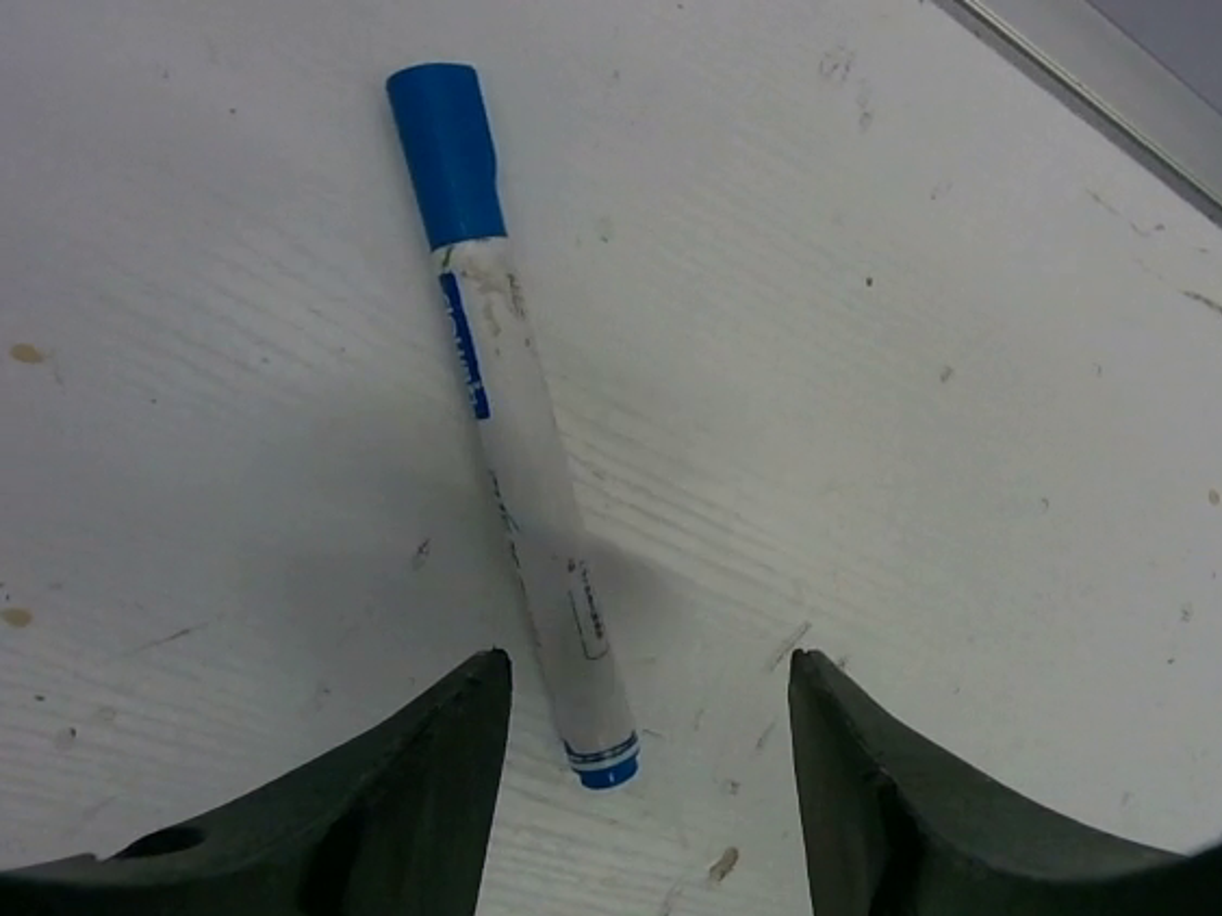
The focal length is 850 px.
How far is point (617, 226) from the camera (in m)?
0.176
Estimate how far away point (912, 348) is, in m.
0.201
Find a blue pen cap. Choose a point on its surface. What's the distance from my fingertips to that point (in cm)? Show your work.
Where the fingertips would meet: pixel (661, 667), depth ≈ 14.8 cm
Blue pen cap: pixel (437, 98), depth ≈ 14.9 cm
Ahead = object depth − fingertip depth = 14.9 − 14.8 = 0.1 cm
Right of the fingertips ≈ -4.0 cm
Down from the fingertips ≈ -10.1 cm
Total distance = √(ahead² + right² + down²) = √(0.1² + (-4.0)² + (-10.1)²) = 10.9 cm
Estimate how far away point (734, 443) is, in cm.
19.0
